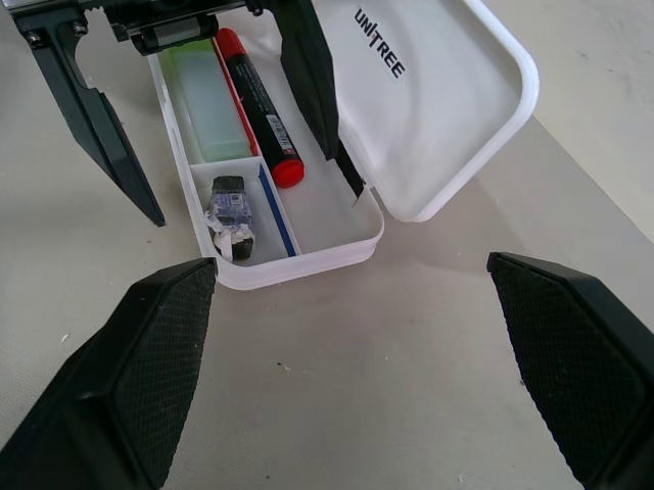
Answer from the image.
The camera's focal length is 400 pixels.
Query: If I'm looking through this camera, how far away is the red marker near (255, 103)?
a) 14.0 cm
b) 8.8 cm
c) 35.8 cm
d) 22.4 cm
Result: d
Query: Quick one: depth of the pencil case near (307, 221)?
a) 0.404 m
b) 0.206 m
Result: b
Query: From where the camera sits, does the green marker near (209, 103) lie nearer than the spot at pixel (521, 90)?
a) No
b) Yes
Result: a
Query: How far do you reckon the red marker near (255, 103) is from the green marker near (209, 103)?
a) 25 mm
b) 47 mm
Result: a
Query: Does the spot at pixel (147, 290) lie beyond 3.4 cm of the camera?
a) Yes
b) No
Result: a
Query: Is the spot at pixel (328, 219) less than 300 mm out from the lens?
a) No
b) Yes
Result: b
